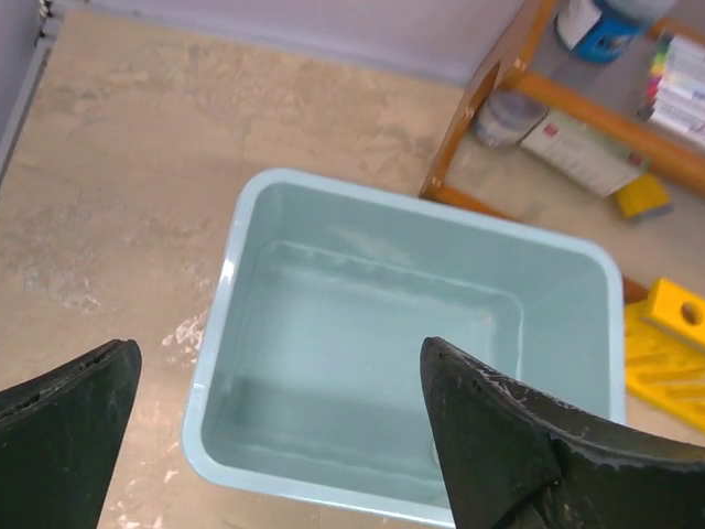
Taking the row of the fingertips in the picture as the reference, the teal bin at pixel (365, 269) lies above it.
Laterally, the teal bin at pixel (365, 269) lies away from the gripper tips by 7 centimeters to the right.
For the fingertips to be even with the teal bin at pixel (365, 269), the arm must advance 22 centimeters.
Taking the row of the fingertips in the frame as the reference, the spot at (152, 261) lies above it.
